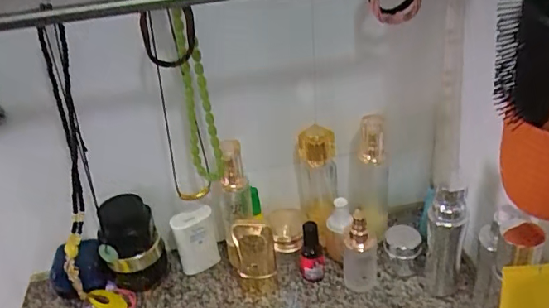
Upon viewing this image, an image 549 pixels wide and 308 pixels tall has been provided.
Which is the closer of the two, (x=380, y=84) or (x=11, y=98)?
(x=11, y=98)

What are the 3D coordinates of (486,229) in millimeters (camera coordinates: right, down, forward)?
(237, 85, 587)

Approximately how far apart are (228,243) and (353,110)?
0.258m

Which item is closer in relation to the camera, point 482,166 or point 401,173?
point 482,166

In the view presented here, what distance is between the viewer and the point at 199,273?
0.722 m

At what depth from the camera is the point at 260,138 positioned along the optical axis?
30.87 inches

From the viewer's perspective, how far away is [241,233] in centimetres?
62.8

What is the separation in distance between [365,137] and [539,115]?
0.268 metres

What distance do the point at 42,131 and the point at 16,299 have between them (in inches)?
11.76

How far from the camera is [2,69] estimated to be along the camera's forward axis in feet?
1.851

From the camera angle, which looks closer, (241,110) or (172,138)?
(172,138)

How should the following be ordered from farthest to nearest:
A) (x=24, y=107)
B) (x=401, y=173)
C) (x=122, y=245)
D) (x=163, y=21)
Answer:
(x=401, y=173) > (x=122, y=245) > (x=24, y=107) > (x=163, y=21)

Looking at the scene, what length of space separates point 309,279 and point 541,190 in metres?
0.325

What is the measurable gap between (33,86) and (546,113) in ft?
1.637

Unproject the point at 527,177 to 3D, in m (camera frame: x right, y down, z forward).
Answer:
(0.222, 0.021, 0.461)

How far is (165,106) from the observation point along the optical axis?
597mm

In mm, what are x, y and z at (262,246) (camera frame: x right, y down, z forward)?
(-14, 113, 639)

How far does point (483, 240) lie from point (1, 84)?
22.20 inches

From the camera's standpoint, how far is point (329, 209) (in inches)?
28.07

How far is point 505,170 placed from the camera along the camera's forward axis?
1.523 ft

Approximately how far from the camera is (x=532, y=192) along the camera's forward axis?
1.547 ft

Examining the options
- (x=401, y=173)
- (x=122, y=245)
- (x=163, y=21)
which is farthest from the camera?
(x=401, y=173)

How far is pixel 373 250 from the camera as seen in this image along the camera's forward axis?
651mm
